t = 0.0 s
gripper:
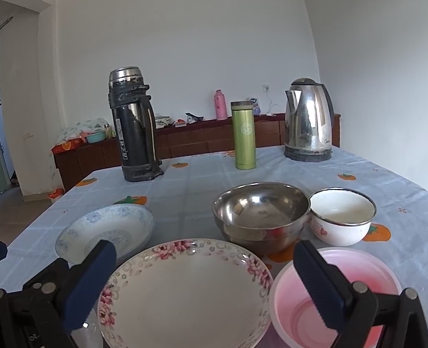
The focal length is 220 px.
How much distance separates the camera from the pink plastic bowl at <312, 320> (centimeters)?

14.9

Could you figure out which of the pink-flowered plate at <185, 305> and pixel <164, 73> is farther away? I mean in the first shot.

pixel <164, 73>

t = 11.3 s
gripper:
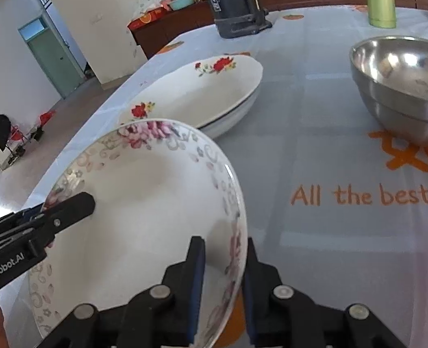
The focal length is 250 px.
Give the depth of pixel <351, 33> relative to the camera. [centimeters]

33.6

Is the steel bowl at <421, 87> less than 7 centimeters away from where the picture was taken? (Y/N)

N.

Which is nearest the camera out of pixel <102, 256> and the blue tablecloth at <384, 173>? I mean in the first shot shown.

pixel <102, 256>

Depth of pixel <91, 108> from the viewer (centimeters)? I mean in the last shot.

333.0

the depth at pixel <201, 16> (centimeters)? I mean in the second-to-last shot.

214.5

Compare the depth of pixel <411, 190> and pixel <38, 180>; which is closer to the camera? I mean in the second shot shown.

pixel <411, 190>

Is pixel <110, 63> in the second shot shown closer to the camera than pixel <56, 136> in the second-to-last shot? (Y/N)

N.

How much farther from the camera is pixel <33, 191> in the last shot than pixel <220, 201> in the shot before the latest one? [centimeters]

4.7

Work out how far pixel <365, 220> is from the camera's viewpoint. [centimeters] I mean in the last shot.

13.4

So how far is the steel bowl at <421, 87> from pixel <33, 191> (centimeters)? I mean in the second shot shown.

53.4

